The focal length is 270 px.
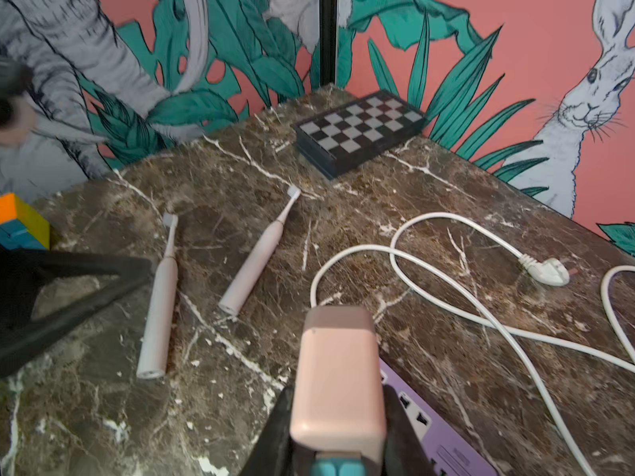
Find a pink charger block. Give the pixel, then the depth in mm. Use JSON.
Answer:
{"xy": [337, 370], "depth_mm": 78}

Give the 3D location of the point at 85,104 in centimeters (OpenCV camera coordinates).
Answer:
(-37.0, -19.9, 45.5)

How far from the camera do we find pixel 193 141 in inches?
21.09

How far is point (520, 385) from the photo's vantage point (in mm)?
271

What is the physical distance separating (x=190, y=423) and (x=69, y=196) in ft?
1.293

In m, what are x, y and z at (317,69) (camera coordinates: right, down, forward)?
(0.002, -0.405, 0.698)

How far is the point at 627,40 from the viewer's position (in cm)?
31.5

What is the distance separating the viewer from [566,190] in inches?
16.90

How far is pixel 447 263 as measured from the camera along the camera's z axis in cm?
36.3

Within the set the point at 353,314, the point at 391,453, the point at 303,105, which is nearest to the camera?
the point at 391,453

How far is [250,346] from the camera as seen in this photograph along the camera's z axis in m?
0.302

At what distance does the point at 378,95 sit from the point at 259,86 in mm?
271

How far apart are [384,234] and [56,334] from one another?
348 mm

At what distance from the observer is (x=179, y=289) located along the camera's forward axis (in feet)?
1.135

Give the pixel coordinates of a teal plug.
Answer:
(335, 468)

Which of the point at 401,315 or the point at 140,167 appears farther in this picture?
the point at 140,167

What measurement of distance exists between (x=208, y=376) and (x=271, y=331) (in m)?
0.075

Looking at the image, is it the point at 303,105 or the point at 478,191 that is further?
the point at 303,105

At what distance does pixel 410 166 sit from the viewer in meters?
0.490
